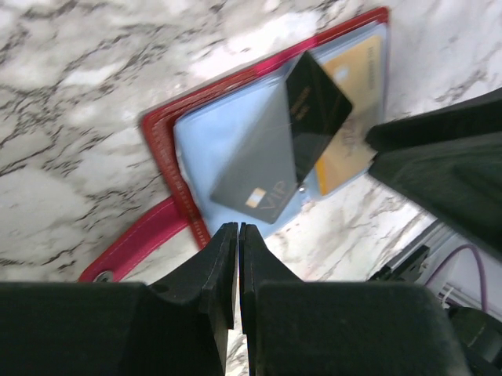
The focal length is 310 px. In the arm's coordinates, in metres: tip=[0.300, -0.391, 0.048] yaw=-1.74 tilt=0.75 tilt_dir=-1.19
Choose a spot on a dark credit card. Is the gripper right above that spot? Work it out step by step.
Dark credit card: pixel (286, 141)
Where the gripper would land: (220, 215)
Error right in the picture ≈ 0.040 m
Error up in the picture ≈ 0.033 m
Picture right, in the arm's axes = (cos(yaw), sin(yaw)) = (cos(-1.74), sin(-1.74)) = (-0.168, -0.986)
Picture up, in the arm's axes = (-sin(yaw), cos(yaw)) = (0.986, -0.168)
Move = error right * picture right + error up * picture up = 0.040 * (-0.168, -0.986) + 0.033 * (0.986, -0.168) = (0.026, -0.045) m
Target = tip + move = (0.300, -0.391) + (0.026, -0.045) = (0.326, -0.436) m
Distance to move = sqrt(0.026^2 + (-0.045)^2) = 0.052 m
Lined up (within 0.02 m)? 0.052 >= 0.02, so no
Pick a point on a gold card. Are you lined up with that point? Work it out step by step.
Gold card: pixel (353, 93)
Where the gripper would land: (220, 215)
Error right in the picture ≈ 0.084 m
Error up in the picture ≈ 0.053 m
Picture right, in the arm's axes = (cos(yaw), sin(yaw)) = (cos(-1.74), sin(-1.74)) = (-0.168, -0.986)
Picture up, in the arm's axes = (-sin(yaw), cos(yaw)) = (0.986, -0.168)
Move = error right * picture right + error up * picture up = 0.084 * (-0.168, -0.986) + 0.053 * (0.986, -0.168) = (0.038, -0.092) m
Target = tip + move = (0.300, -0.391) + (0.038, -0.092) = (0.338, -0.483) m
Distance to move = sqrt(0.038^2 + (-0.092)^2) = 0.100 m
Lined up (within 0.02 m)? 0.100 >= 0.02, so no
